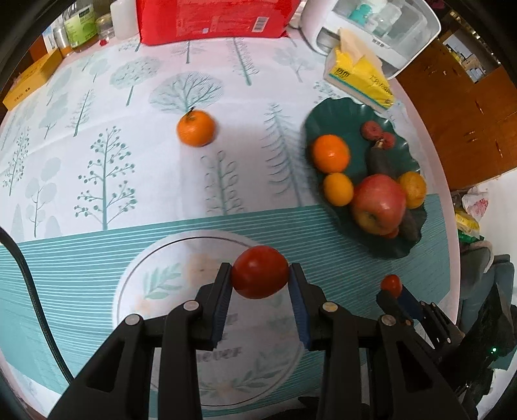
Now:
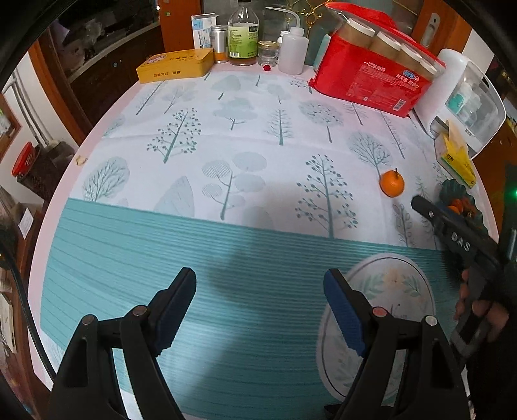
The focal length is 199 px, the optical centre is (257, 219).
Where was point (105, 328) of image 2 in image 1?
on the gripper
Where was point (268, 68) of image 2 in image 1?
[104, 42]
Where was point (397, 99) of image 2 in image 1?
[253, 18]
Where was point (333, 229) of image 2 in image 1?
[106, 220]
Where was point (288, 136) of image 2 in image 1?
[83, 122]
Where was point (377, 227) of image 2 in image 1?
[167, 198]
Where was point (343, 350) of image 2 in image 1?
hidden
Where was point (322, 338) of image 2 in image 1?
hidden
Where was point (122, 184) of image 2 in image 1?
out of view
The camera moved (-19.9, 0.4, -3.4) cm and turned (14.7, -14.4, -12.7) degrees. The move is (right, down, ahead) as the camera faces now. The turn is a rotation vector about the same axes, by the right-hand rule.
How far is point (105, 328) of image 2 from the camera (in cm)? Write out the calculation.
In image 1: it moves with the camera, so can't triangulate
Depth: about 5.9 cm
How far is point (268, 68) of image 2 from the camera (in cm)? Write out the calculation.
In image 1: (104, 42)
Lens distortion: too large to triangulate
Depth: about 37.5 cm
